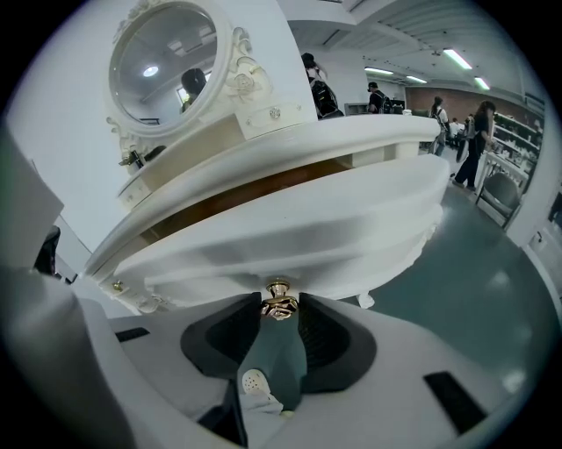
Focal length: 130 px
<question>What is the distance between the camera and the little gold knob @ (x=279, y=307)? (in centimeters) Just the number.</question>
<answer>9.7</answer>
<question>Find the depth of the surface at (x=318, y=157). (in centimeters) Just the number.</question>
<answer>10.8</answer>
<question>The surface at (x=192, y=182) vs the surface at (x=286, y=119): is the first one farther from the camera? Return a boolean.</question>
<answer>false</answer>
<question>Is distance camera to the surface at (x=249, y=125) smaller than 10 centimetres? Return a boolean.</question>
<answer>false</answer>
